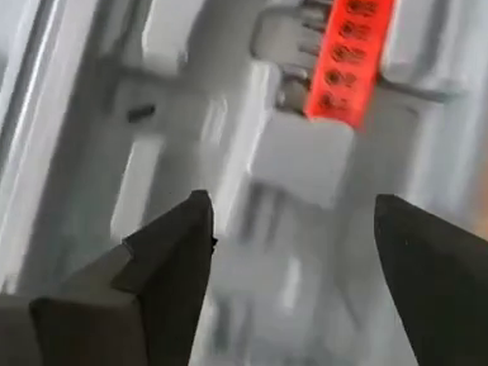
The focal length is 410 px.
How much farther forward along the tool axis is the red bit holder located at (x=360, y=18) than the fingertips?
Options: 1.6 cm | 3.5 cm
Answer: 3.5 cm
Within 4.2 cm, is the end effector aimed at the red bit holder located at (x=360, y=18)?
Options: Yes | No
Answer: No
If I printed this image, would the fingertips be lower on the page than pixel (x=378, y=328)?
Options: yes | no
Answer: no
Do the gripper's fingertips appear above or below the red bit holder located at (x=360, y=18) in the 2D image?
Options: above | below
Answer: below
